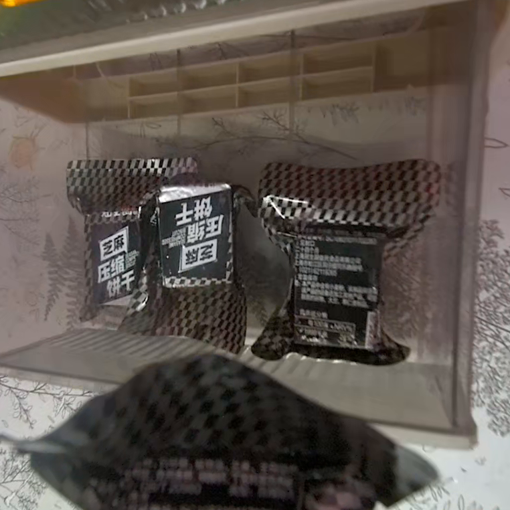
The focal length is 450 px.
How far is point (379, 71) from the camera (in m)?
0.197
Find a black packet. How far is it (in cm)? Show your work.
Location: (338, 218)
Edges: (343, 359), (351, 168)
Size in pixels = √((351 - 343)² + (359 - 168)²) = 191 px
True size ≈ 7.2 cm
Distance from the camera = focal length · true size / size in pixels = 450 · 7.2 / 191 = 17.0 cm
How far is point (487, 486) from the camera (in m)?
0.185
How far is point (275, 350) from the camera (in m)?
0.191
